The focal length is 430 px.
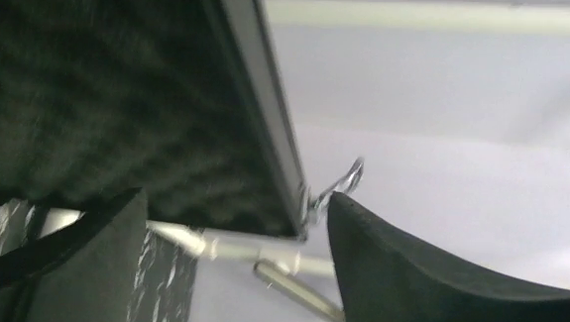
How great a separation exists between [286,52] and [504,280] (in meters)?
0.51

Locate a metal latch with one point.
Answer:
(341, 185)

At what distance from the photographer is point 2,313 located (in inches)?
2.28

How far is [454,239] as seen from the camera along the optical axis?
0.76m

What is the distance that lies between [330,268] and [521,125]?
0.37 meters

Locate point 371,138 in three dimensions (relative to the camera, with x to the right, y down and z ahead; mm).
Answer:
(161, -44, 835)

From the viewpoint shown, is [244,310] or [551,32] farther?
[244,310]

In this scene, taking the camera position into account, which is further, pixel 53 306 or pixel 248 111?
pixel 248 111

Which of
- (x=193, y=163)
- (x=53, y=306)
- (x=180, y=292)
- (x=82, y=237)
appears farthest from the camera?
(x=180, y=292)

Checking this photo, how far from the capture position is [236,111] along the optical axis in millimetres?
133

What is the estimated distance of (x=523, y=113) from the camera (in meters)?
0.64

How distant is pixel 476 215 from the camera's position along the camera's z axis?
76.3 centimetres

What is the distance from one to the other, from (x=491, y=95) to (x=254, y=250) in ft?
1.40

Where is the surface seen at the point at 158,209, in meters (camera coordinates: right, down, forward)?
(-0.076, 0.029, 0.249)

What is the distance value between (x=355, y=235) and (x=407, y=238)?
1.6 cm

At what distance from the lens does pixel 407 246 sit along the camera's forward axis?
9.8 centimetres

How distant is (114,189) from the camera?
22.8 centimetres

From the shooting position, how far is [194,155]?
0.17 metres
